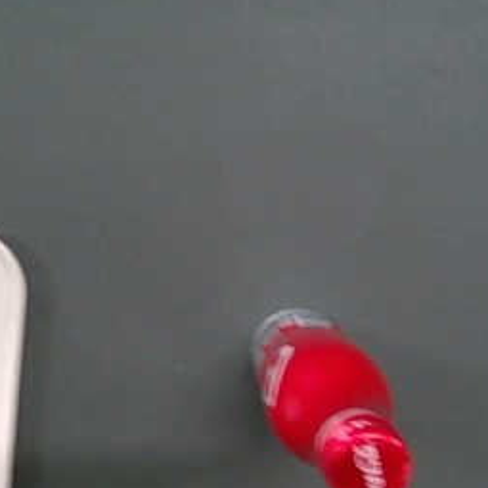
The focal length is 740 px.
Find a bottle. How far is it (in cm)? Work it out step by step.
Location: (326, 395)
Endpoints: (289, 450), (374, 364)
Apparent size = √((374 - 289)² + (450 - 364)²) = 121 px
Actual size ≈ 4.7 cm
Depth = focal length × actual size / apparent size = 740 × 4.7 / 121 = 28.7 cm
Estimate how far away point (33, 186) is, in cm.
38.2
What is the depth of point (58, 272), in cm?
38.9
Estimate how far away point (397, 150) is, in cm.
40.0
